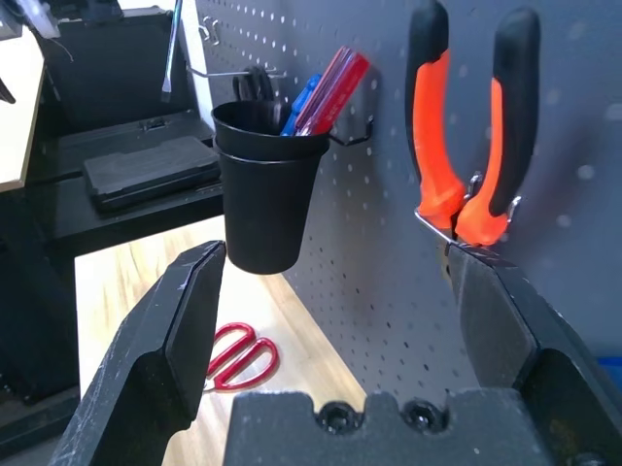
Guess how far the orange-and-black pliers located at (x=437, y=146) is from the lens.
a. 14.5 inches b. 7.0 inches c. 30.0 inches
b
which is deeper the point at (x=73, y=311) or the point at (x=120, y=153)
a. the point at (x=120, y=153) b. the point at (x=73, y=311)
a
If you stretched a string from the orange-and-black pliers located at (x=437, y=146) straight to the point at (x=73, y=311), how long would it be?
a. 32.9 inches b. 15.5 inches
a
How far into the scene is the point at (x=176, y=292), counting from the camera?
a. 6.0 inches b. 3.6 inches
b
